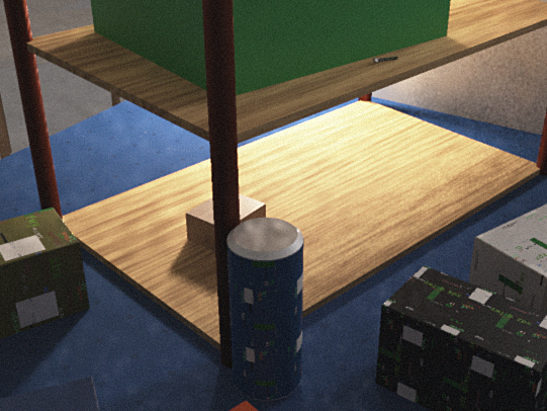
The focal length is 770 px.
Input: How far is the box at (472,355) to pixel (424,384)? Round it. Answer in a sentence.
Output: As the crow flies, the box at (472,355) to pixel (424,384) is 2 inches.
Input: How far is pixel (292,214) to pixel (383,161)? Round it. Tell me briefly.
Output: As the crow flies, pixel (292,214) to pixel (383,161) is 6 inches.
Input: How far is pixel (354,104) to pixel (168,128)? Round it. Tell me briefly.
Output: As the crow flies, pixel (354,104) to pixel (168,128) is 10 inches.
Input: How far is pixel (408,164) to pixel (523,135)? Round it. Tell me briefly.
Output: As the crow flies, pixel (408,164) to pixel (523,135) is 8 inches.
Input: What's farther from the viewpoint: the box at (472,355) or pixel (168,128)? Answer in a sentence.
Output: In this photo, of the box at (472,355) and pixel (168,128), the more distant one is pixel (168,128).
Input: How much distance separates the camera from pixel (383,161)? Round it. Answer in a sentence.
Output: By my estimate, pixel (383,161) is 36 inches from the camera.
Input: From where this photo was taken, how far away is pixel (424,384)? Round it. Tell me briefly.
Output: The distance from the camera to pixel (424,384) is 22 inches.
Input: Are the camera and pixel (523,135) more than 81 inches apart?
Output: No.
